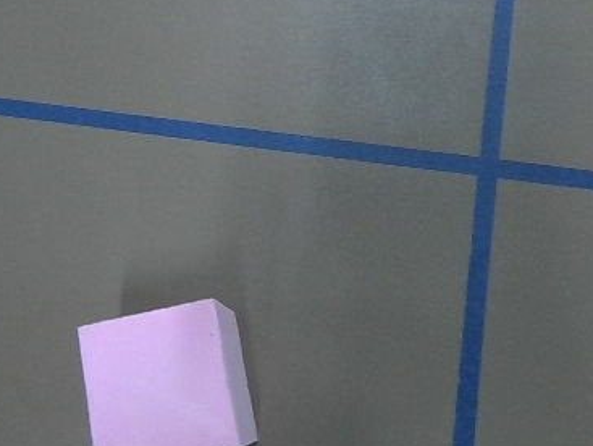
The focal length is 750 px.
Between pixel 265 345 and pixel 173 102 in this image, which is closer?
pixel 265 345

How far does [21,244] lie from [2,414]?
0.284 ft

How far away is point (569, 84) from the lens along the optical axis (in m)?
0.39

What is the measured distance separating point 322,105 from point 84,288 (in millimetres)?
157

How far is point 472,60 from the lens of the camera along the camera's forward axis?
399 millimetres

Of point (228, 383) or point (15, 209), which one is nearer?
point (228, 383)

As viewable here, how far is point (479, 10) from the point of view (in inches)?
15.96

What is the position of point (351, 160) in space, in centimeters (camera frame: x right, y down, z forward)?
(2.9, -3.3, 39.0)

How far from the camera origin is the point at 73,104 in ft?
1.34

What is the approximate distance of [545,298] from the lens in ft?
1.20

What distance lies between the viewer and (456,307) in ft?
1.21

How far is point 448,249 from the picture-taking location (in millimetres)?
376

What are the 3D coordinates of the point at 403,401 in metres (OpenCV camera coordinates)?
(0.051, 0.086, 0.360)

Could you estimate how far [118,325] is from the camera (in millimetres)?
317

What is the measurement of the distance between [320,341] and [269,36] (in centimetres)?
16.9

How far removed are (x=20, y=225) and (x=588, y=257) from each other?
0.29 m

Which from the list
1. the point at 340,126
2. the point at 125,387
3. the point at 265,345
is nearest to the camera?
the point at 125,387

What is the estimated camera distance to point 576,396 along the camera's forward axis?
355mm

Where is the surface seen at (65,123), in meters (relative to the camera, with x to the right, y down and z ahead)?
(-0.126, -0.054, 0.406)

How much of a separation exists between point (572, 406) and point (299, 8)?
25.0 centimetres

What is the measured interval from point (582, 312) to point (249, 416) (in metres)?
0.17

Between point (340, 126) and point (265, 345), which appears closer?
point (265, 345)

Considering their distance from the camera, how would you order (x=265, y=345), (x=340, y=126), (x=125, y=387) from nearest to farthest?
(x=125, y=387)
(x=265, y=345)
(x=340, y=126)
